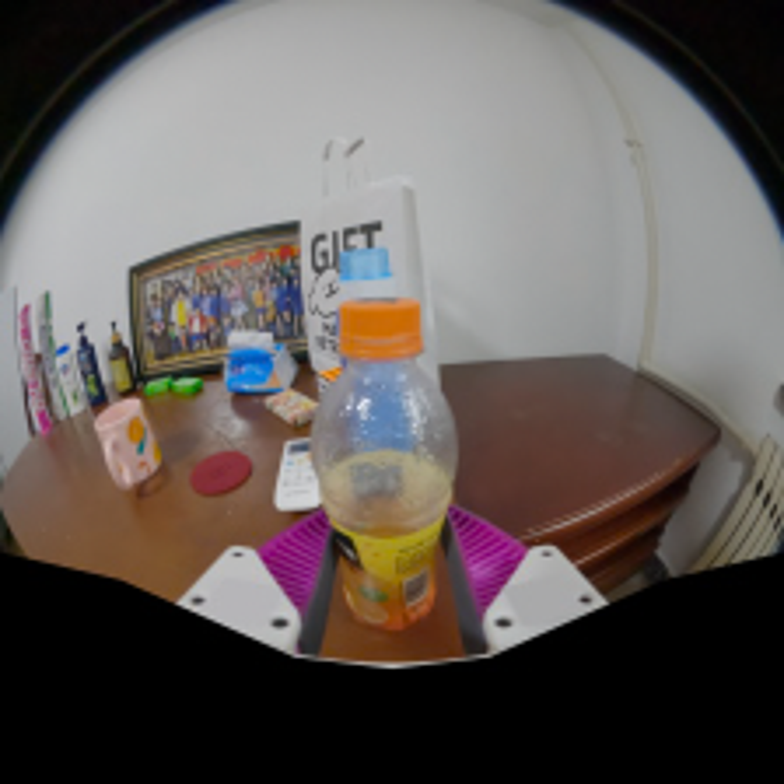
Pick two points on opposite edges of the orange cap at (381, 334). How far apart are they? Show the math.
True span ≈ 1.7 cm
Edge pixels: (381, 302), (381, 358)
Span in the image = 358 - 302 = 56 px
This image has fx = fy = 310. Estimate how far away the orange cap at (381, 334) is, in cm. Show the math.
Distance = focal length × true span / span in the image = 310 × 1.7 / 56 = 9.4 cm
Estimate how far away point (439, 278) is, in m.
0.774
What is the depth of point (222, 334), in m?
0.687
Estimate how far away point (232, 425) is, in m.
0.461
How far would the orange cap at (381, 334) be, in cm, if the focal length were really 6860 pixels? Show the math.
Distance = focal length × true span / span in the image = 6860 × 1.7 / 56 = 208.2 cm
